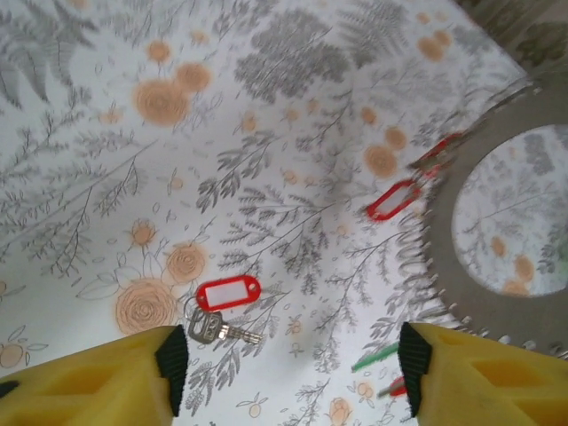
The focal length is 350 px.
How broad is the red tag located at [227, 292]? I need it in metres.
About 0.022 metres.

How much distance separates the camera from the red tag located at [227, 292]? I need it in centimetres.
About 26.0 centimetres.

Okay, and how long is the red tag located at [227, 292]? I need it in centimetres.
About 4.9 centimetres.

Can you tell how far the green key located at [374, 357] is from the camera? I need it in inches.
About 11.2 inches.

